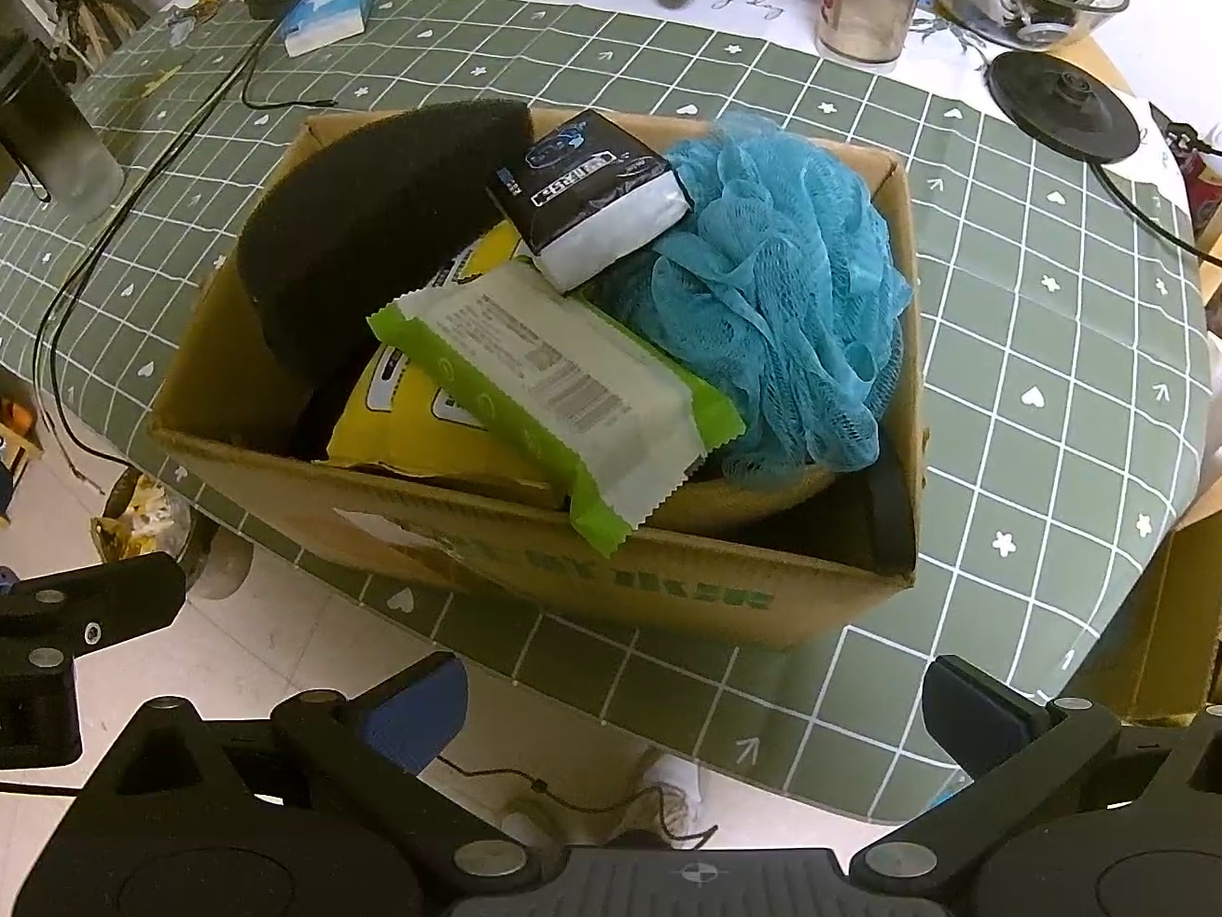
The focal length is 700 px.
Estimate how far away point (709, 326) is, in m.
0.192
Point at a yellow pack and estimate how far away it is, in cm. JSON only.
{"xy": [408, 423], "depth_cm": 20.1}
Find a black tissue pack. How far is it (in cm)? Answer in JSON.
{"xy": [597, 199], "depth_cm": 18.7}
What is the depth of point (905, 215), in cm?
22.0
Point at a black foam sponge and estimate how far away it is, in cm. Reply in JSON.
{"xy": [372, 219], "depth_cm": 19.6}
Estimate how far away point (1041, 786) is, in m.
0.071
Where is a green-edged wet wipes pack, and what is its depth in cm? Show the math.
Location: (556, 382)
Opposite edges: (497, 434), (609, 318)
Span in the image = sqrt((609 - 497)^2 + (434 - 318)^2) = 161 px
Actual span ≈ 4.7 cm
Depth = focal length * actual span / span in the image = 700 * 4.7 / 161 = 20.4 cm
